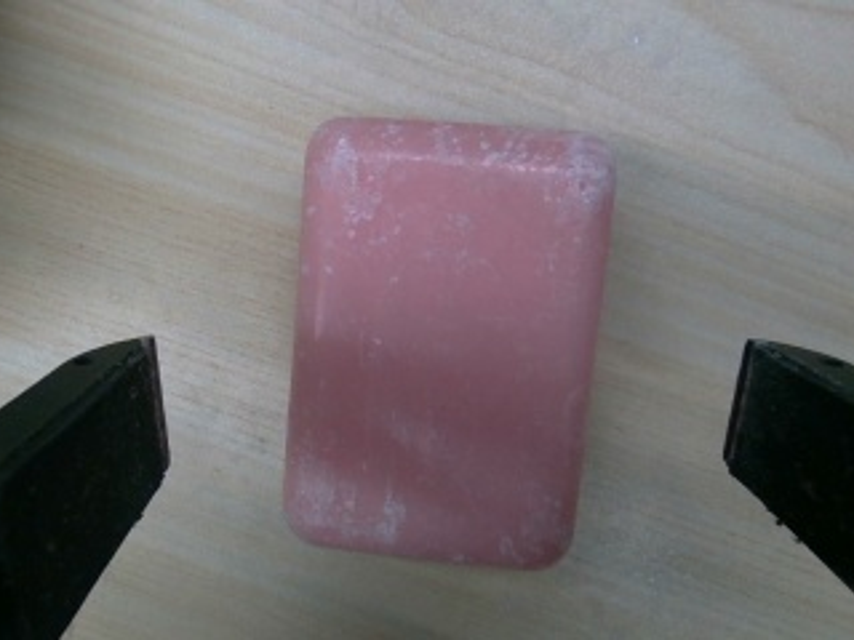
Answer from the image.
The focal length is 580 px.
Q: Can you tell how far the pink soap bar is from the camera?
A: 9.5 centimetres
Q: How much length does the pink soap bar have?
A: 7.4 centimetres
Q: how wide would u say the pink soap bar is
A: 5.0 centimetres
